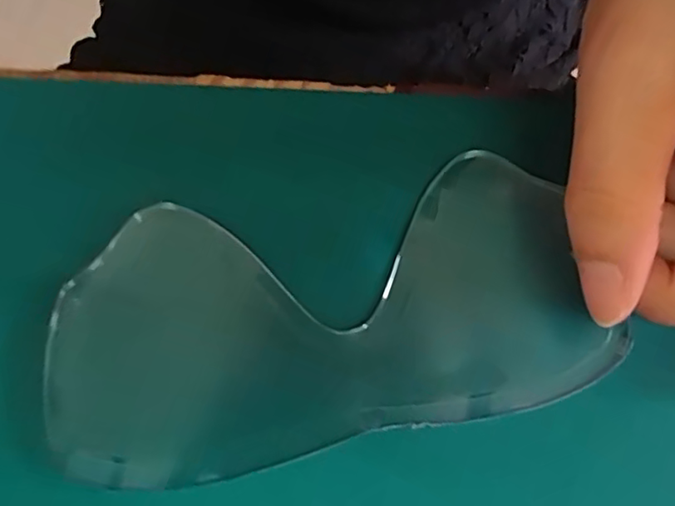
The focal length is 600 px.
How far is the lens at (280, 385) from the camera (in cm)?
14.9
